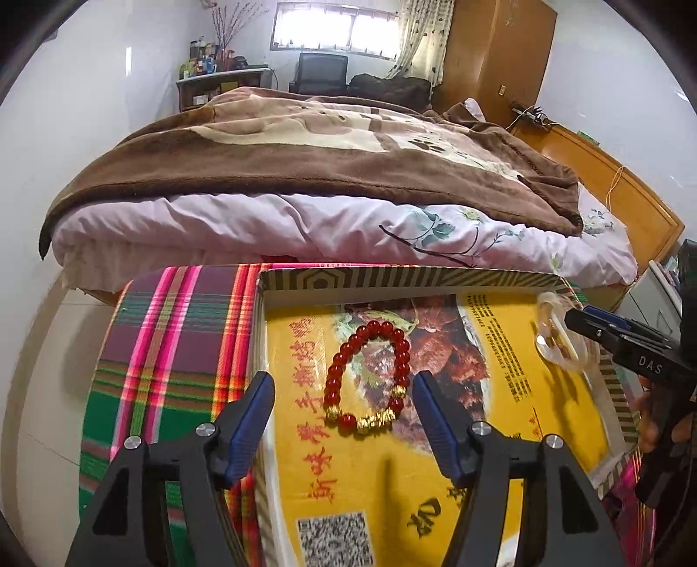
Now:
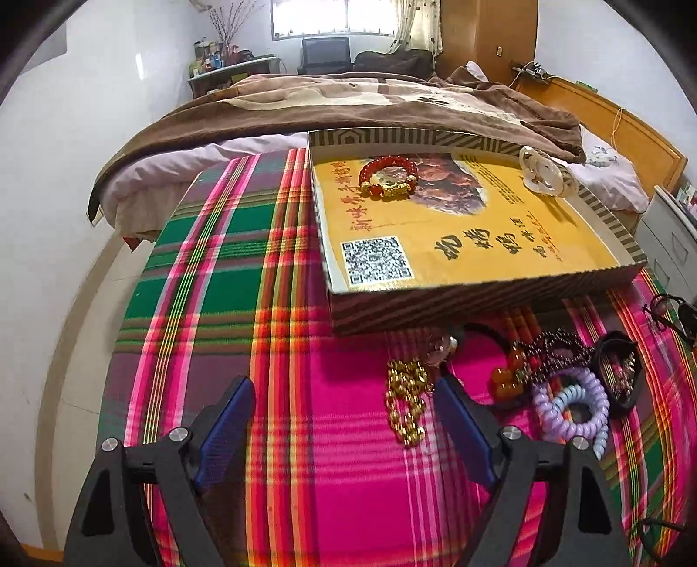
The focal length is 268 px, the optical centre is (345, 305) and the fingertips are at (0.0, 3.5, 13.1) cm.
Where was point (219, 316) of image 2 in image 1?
out of view
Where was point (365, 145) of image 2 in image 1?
[342, 291]
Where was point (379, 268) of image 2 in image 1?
[339, 557]
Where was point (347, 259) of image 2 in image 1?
[303, 544]
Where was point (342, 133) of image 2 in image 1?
[310, 275]
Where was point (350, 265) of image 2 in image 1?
[307, 552]
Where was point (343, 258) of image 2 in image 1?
[298, 542]
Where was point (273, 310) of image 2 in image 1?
out of view
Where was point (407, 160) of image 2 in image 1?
[398, 326]
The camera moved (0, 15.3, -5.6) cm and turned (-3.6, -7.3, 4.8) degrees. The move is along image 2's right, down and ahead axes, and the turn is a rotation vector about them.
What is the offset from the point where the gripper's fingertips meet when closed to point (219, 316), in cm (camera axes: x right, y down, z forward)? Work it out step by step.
Same point in image 1: out of view, so can't triangulate
Depth ≈ 14.4 cm
Right of the camera ≈ -7.4 cm
Down from the camera ≈ 0.7 cm
From the fingertips = (right, down, depth) - fingertips = (-7.4, 0.7, 14.4) - (0.0, 3.5, 13.1) = (-7.4, -2.8, 1.3) cm
Would the fingertips close on that exact spot? no
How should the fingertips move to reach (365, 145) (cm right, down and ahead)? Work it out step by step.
Same point in image 1: (342, 291)
Lens distortion: too large to triangulate
Depth ≈ 26.0 cm
Right of the camera ≈ 2.2 cm
Down from the camera ≈ -17.7 cm
From the fingertips = (right, down, depth) - fingertips = (2.2, -17.7, 26.0) - (0.0, 3.5, 13.1) = (2.2, -21.2, 12.9) cm
Would the fingertips close on that exact spot? no
